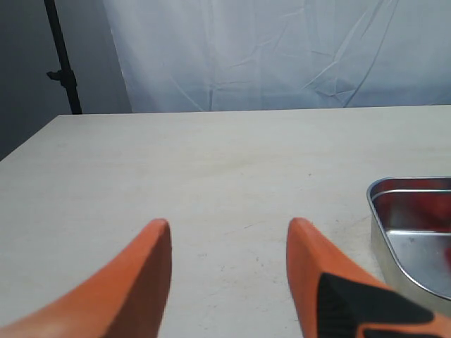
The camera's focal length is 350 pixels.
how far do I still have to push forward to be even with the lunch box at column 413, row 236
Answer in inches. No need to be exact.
~9 inches
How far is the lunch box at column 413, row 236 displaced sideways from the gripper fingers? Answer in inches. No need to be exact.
Right by 8 inches
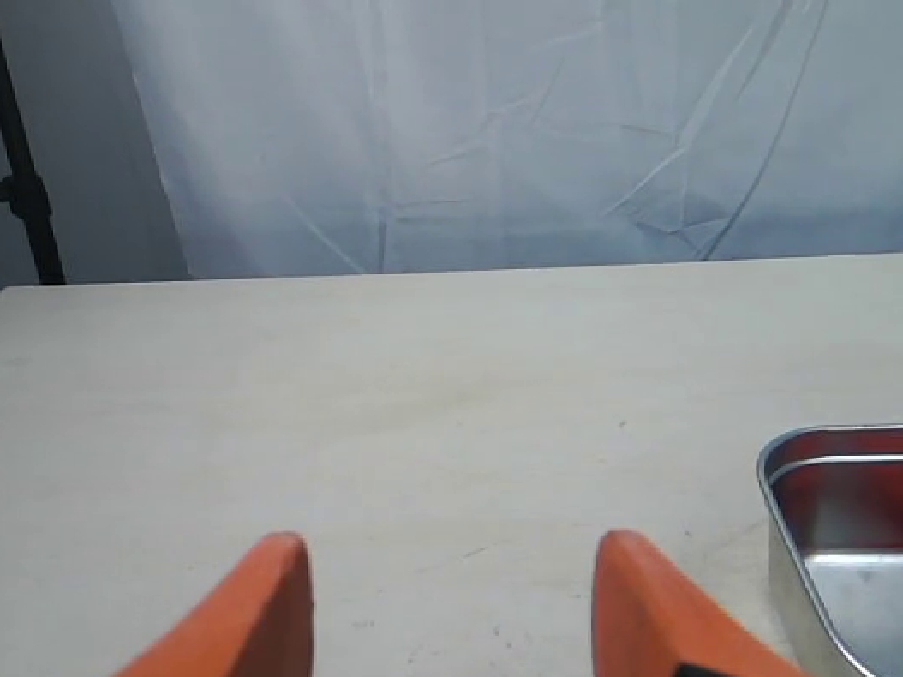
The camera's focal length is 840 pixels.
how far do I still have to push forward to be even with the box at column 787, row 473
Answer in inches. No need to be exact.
~9 inches
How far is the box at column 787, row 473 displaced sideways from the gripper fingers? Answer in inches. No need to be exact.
Right by 6 inches
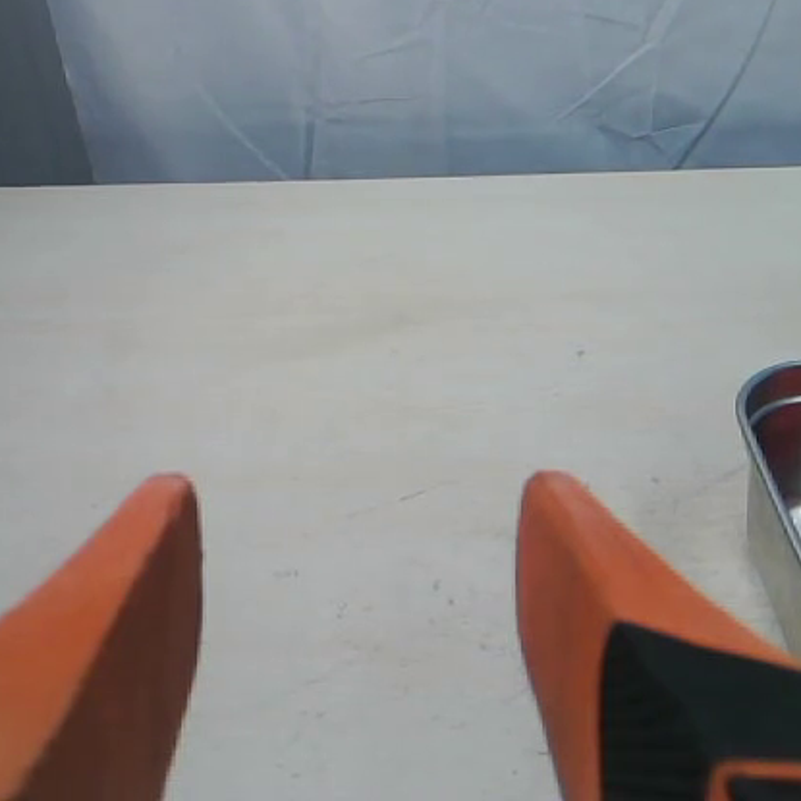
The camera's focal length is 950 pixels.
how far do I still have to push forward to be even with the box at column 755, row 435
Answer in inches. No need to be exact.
~9 inches
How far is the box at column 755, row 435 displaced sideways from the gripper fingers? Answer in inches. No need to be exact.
Right by 6 inches
